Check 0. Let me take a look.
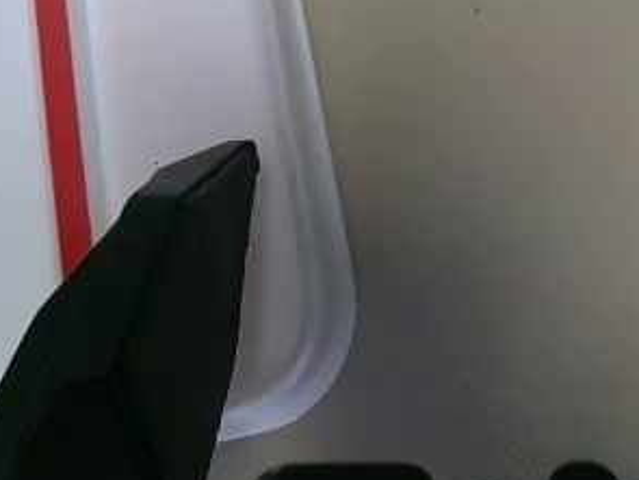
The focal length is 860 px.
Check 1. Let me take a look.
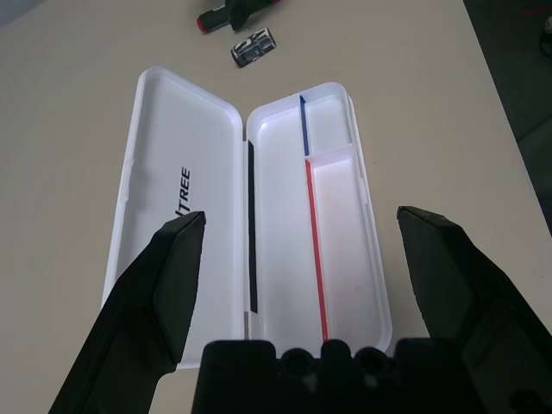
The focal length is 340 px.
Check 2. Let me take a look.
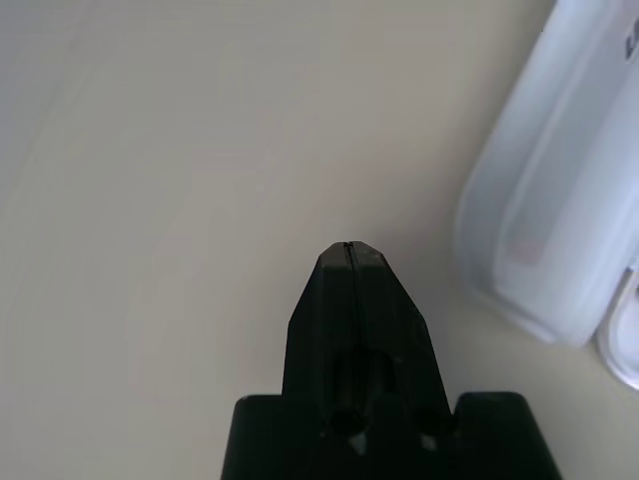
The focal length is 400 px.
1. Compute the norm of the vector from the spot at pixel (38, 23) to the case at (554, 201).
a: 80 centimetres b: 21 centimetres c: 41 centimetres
c
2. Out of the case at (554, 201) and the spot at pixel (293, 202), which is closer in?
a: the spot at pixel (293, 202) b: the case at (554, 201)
b
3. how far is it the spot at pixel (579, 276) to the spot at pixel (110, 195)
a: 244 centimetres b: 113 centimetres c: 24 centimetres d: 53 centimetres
c
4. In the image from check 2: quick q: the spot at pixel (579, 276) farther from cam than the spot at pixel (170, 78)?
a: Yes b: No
b
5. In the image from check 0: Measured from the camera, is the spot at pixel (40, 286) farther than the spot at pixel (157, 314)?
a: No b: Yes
b
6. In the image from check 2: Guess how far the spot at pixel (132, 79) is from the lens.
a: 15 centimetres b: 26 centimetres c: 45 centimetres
b
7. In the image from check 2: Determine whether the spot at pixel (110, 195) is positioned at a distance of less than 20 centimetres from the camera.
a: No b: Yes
a
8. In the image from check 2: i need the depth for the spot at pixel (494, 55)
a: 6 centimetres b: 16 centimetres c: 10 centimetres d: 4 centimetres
b
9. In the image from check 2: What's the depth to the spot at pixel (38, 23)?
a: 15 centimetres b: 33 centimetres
b
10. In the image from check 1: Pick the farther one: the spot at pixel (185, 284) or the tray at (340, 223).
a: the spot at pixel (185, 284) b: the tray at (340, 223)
b
